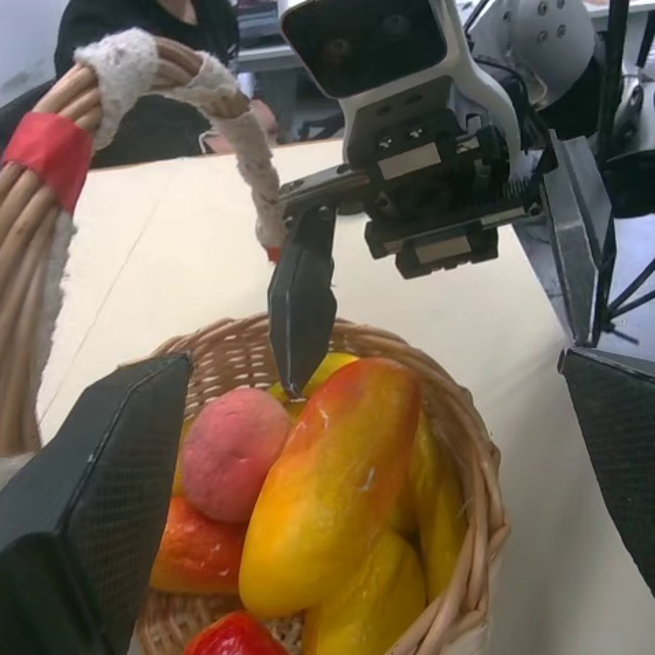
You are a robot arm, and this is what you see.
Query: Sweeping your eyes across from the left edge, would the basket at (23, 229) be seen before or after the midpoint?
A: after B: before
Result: B
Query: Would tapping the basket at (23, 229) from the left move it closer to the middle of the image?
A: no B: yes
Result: B
